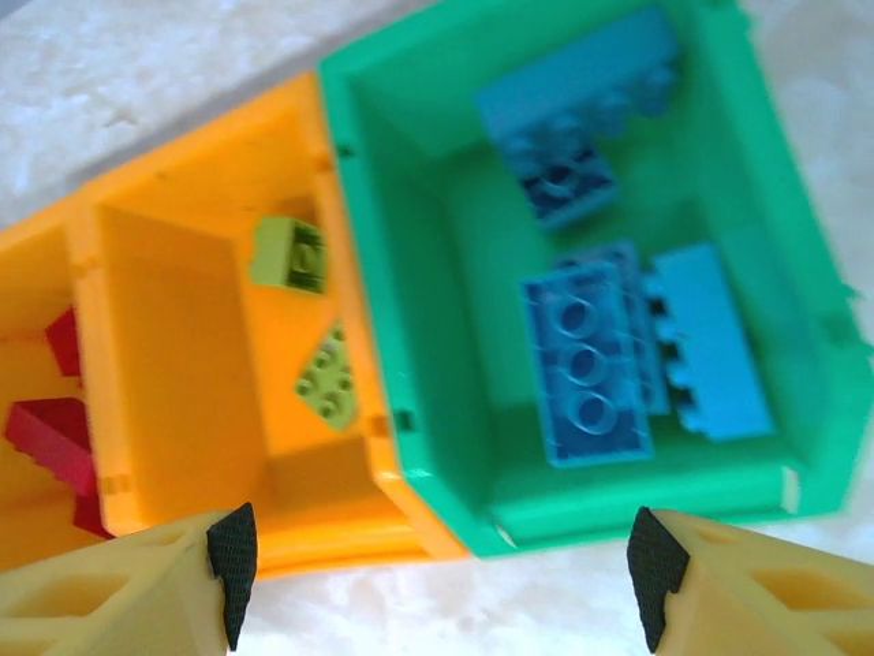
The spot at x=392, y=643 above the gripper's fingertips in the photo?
no

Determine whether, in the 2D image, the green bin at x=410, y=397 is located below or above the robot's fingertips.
above

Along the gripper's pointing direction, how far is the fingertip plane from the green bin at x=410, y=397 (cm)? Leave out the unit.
6.9

